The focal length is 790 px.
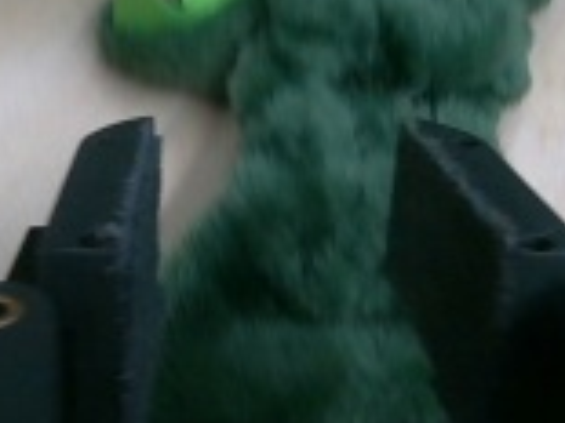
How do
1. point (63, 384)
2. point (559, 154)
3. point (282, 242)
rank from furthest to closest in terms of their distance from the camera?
point (559, 154), point (282, 242), point (63, 384)

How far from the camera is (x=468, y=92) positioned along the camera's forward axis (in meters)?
0.151

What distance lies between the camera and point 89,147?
0.093 m

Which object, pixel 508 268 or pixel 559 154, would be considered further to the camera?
pixel 559 154

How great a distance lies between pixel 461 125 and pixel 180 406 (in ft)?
0.243

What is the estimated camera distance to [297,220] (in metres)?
0.117

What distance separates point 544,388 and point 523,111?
0.111 metres

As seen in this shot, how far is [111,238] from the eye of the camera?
73 millimetres

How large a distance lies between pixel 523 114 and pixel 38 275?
0.134 meters

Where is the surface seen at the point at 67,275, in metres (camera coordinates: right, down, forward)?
(-0.020, 0.006, 0.071)

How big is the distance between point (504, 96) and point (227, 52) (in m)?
0.055

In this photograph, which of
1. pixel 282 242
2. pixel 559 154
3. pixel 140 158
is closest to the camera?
pixel 140 158

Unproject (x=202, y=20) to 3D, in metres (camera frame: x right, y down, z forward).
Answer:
(-0.016, -0.037, 0.149)

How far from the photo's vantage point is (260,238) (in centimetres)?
11.6

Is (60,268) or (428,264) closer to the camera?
(60,268)

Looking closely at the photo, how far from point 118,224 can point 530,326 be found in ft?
0.131

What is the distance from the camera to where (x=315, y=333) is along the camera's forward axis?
0.110 m

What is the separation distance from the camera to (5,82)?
0.477ft

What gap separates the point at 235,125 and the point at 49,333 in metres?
0.096

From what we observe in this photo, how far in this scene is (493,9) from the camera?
0.150m

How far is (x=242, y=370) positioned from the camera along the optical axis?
0.110 meters

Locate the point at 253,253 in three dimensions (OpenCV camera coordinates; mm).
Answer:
(-5, 6, 117)

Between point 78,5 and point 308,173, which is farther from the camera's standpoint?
point 78,5
